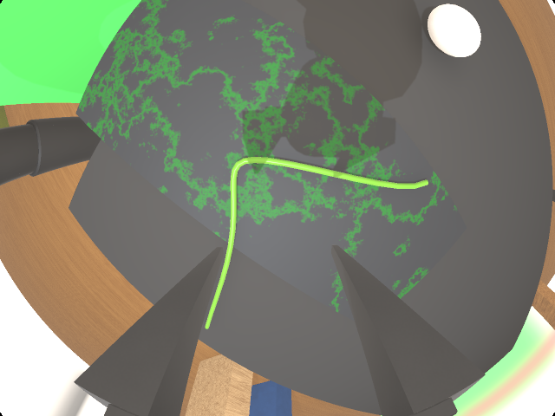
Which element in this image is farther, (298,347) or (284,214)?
(298,347)

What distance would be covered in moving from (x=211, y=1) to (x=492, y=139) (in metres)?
0.37

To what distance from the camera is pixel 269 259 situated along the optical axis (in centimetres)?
22.6

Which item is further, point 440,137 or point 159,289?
point 159,289

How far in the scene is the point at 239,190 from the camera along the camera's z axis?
0.657ft

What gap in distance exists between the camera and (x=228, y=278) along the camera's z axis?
0.780 ft

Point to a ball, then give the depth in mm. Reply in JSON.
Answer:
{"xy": [446, 38], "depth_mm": 111}

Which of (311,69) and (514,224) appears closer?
(311,69)

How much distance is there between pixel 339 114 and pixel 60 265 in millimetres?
2248

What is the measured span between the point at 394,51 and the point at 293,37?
10.2 cm

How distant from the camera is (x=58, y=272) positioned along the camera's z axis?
1.16 m

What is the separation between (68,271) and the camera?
1.14 m

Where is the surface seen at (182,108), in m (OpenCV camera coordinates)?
(-0.089, -0.094, 0.174)

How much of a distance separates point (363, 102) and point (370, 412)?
2.995 ft

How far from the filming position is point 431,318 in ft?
0.90

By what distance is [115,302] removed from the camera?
120.1 cm

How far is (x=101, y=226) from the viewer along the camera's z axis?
21.9 centimetres

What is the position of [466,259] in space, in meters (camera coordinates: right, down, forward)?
(0.293, 0.080, 0.234)
